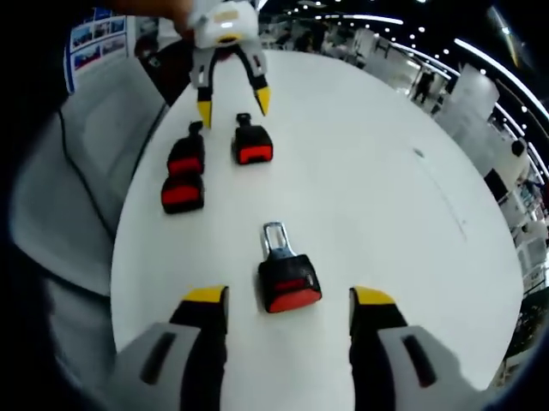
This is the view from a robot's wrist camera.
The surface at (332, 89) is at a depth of 20.4 in.
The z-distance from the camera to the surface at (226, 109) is 13.6 in.
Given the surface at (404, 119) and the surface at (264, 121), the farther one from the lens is the surface at (404, 119).
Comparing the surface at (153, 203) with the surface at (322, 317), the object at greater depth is the surface at (153, 203).
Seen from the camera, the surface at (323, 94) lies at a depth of 18.2 in.
